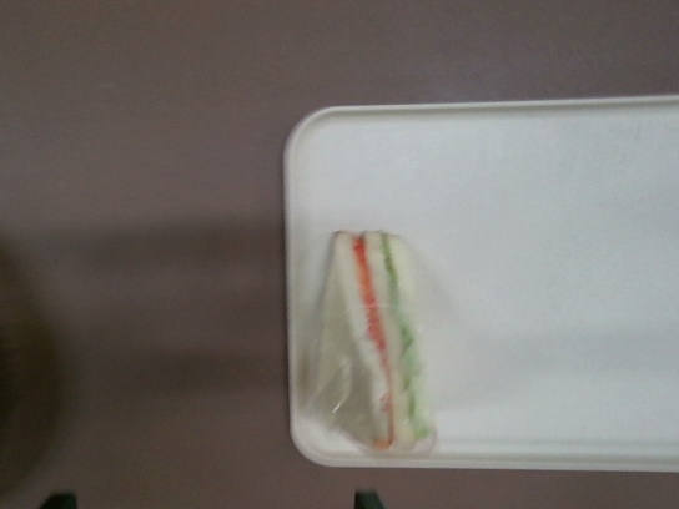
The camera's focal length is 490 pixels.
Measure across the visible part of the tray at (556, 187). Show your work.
Physical size ~ 27.2 cm
Opposite edges: (481, 104), (481, 468)
Size in the image = 468 - 104 = 364 px
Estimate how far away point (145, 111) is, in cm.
34.0
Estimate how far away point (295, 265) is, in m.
0.356
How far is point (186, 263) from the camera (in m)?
0.366
